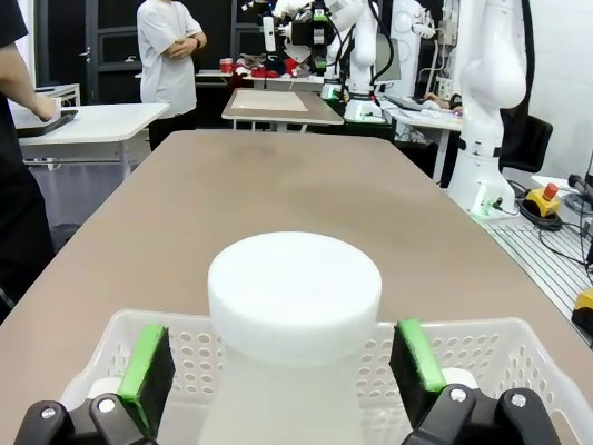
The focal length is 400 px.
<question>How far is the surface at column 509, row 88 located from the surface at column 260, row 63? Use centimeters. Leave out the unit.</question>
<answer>375.9</answer>
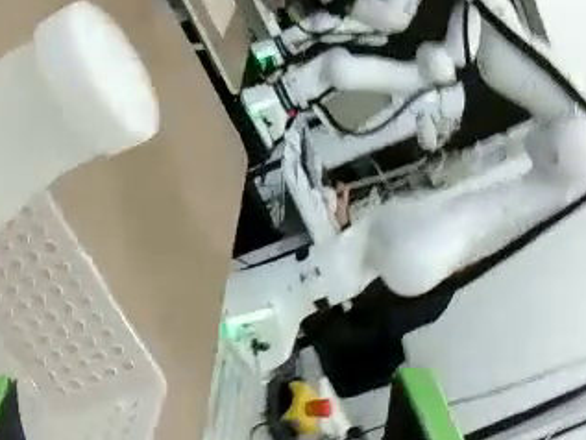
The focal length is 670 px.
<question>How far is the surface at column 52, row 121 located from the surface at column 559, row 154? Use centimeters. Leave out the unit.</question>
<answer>96.1</answer>
